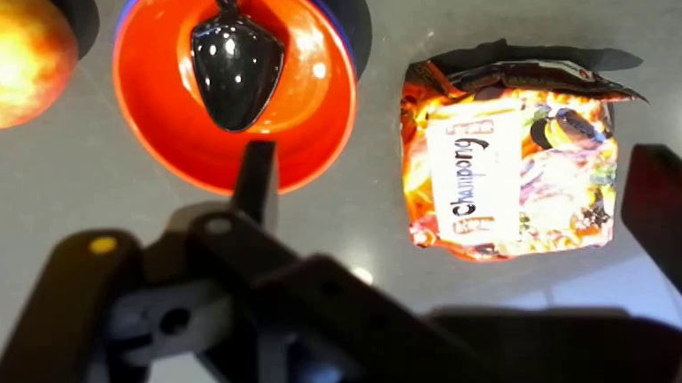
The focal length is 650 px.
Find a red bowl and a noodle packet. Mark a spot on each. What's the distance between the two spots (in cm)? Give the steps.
Red bowl: pixel (305, 121), depth ≈ 40.4 cm
Noodle packet: pixel (509, 148), depth ≈ 38.4 cm
Offset across the image ≈ 12.3 cm
Depth offset = 40.4 - 38.4 = 2.0 cm
Total distance = √(offset across the image² + depth offset²) = √(12.3² + 2.0²) = 12.5 cm
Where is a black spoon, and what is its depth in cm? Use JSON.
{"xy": [238, 52], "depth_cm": 36.7}
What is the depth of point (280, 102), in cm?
40.6
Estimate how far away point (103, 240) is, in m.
0.106
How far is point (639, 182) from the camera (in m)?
0.155
